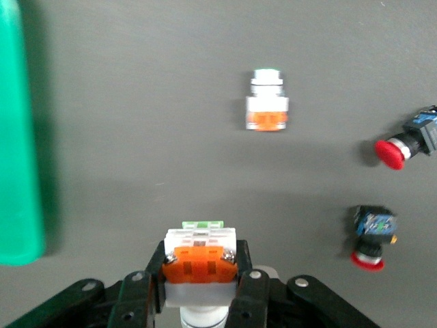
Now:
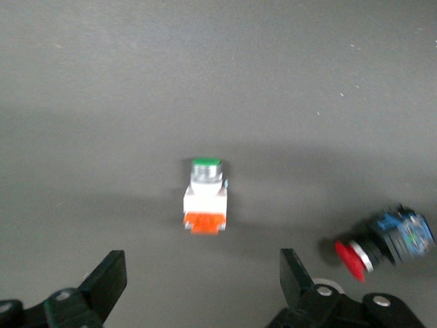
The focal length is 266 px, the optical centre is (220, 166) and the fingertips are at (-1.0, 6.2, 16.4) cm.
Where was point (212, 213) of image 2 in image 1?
[273, 113]
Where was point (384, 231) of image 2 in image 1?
[420, 124]
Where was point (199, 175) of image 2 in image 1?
[261, 79]
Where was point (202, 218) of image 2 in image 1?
[264, 118]
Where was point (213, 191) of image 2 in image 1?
[274, 91]
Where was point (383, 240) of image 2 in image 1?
[420, 133]
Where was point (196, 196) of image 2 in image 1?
[259, 98]
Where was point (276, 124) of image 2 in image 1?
[324, 35]
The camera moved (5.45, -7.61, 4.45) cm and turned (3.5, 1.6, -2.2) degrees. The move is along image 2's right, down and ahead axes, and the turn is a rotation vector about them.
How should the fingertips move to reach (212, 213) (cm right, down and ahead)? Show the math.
Same point in image 1: (273, 113)
Lens distortion: small
Without the rotation = (273, 113) rotated by (-3.5, -1.6, 2.2) degrees = (266, 132)
Parallax in y = 132 - 213 = -81 px
Pixels from centre = 132 - 166 = -34 px
Depth = (focal length · move down - pixels from centre · move ahead) / parallax = (266 · (-7.61) - (-34) · 4.45) / (-81) = (-2024.26 - (-151.3)) / (-81) = -1872.96 / (-81) = 23.1 cm
Right of the camera = (x - centre x) · depth / focal length = (212 - 220) · 23.1 / 266 = -0.7 cm
Down from the camera = (y - centre y) · depth / focal length = (213 - 166) · 23.1 / 266 = 4.1 cm
Offset = (right, down, depth) - fingertips = (-0.7, 4.1, 23.1) - (-1.0, 6.2, 16.4) = (0.3, -2.1, 6.7) cm
Between the fingers? no
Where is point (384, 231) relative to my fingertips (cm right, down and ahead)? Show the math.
Same point in image 1: (420, 124)
Lens distortion: small
Without the rotation = (420, 124) rotated by (-3.5, -1.6, 2.2) degrees = (408, 149)
Parallax in y = 149 - 231 = -82 px
Pixels from centre = 149 - 166 = -17 px
Depth = (focal length · move down - pixels from centre · move ahead) / parallax = (266 · (-7.61) - (-17) · 4.45) / (-82) = (-2024.26 - (-75.65)) / (-82) = -1948.61 / (-82) = 23.8 cm
Right of the camera ≈ 14.9 cm
Down from the camera ≈ 5.8 cm
Offset = (right, down, depth) - fingertips = (14.9, 5.8, 23.8) - (-1.0, 6.2, 16.4) = (15.9, -0.4, 7.4) cm
Between the fingers? no
